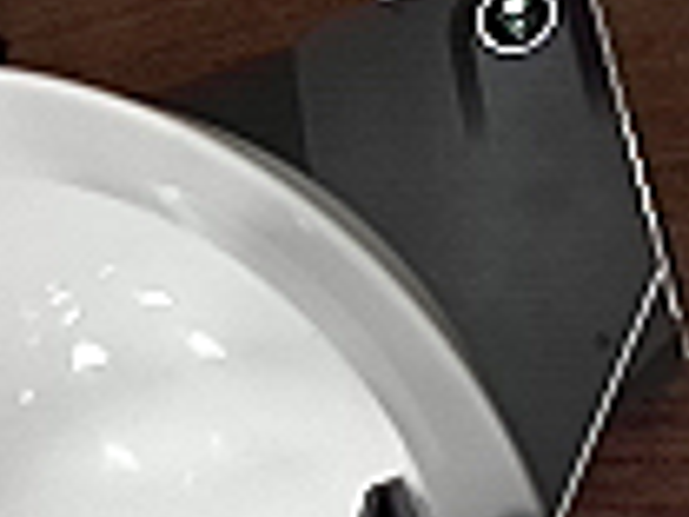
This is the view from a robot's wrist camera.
the spot at pixel <533, 454> rearward offset from the spot at pixel <241, 268> (cm): 23
the spot at pixel <202, 394> or the spot at pixel <500, 56> farther away: spot at pixel <500, 56>
depth at the spot at pixel <579, 215> (cm): 39
direct distance the spot at pixel <533, 454>–the spot at pixel <202, 394> (cm): 27
